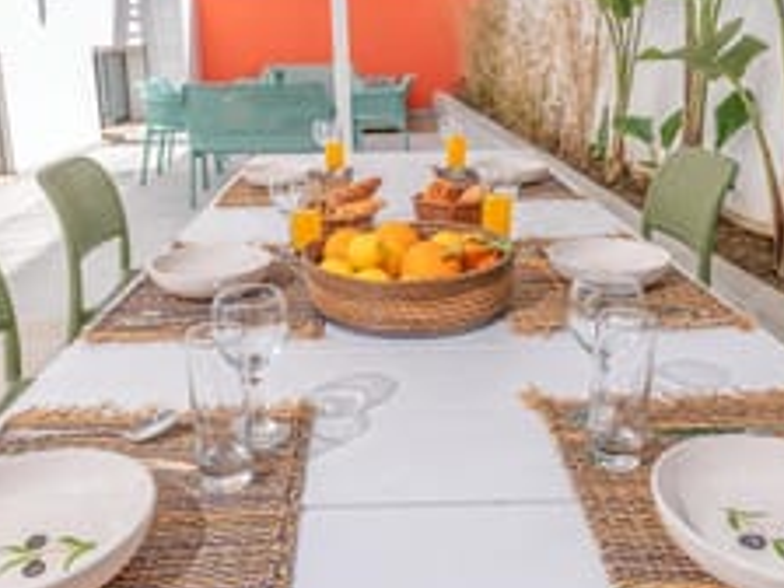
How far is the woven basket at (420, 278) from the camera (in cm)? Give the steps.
Opposite edges: (299, 273), (514, 273)
True size: about 32.3 cm
Size in the image = 514 - 299 = 215 px
Focal length: about 750 px
Distance = focal length * true size / size in the image = 750 * 32.3 / 215 = 112.7 cm
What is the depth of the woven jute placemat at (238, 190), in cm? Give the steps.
Opposite edges: (213, 204), (271, 200)
True size: about 16.1 cm
Size in the image = sqrt((271 - 213)^2 + (204 - 200)^2) = 58 px
Distance = focal length * true size / size in the image = 750 * 16.1 / 58 = 208.2 cm
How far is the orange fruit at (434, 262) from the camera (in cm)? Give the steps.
Opposite edges: (400, 268), (460, 264)
True size: about 9.3 cm
Size in the image = sqrt((460 - 400)^2 + (268 - 264)^2) = 60 px
Distance = focal length * true size / size in the image = 750 * 9.3 / 60 = 116.3 cm
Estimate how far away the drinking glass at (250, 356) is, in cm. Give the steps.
Opposite edges: (252, 282), (252, 450)
True size: about 20.2 cm
Size in the image = 450 - 282 = 168 px
Distance = focal length * true size / size in the image = 750 * 20.2 / 168 = 90.2 cm
